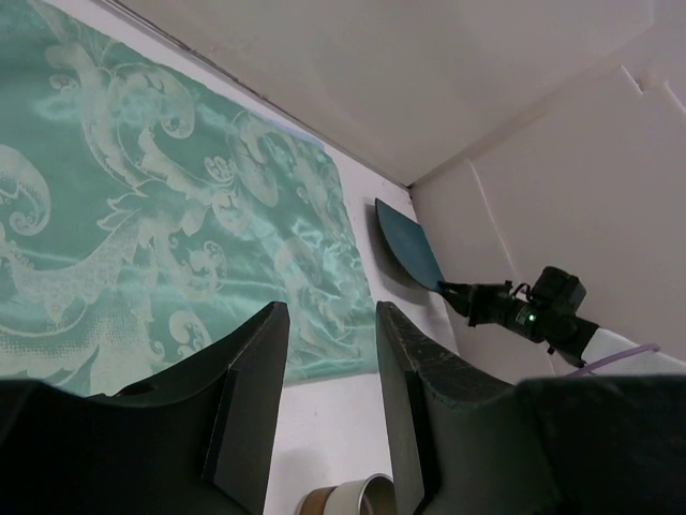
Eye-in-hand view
the surface at column 331, row 231 distance from viewpoint	631 mm
measured depth of the surface at column 580, row 244	776 mm
camera-to-surface at column 205, row 326 distance	393 mm
Distance (the surface at column 54, row 255, the surface at column 400, row 50)	577 mm
the surface at column 5, row 270 depth (from camera)	284 mm
distance the surface at column 580, row 244 to the surface at column 331, row 231	481 mm
camera depth of the surface at column 400, row 50	668 mm
